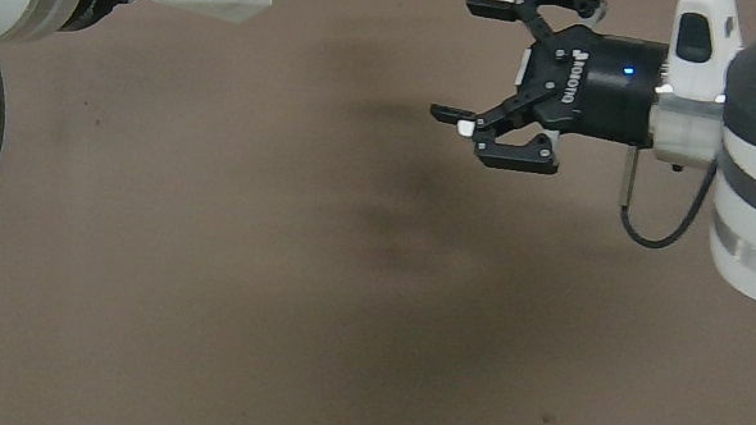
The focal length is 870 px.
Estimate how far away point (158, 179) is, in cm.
85.3
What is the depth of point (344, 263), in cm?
84.7
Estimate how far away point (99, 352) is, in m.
0.842
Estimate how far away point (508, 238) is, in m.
0.849
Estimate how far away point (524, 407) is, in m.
0.839
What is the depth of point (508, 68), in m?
0.869
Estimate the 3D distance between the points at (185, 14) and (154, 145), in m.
0.136
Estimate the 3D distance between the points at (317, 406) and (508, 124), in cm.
34.6
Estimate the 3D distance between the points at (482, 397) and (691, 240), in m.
0.255
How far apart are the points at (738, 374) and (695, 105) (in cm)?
37.5
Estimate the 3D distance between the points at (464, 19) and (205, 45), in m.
0.259
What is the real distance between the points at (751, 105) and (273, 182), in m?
0.505
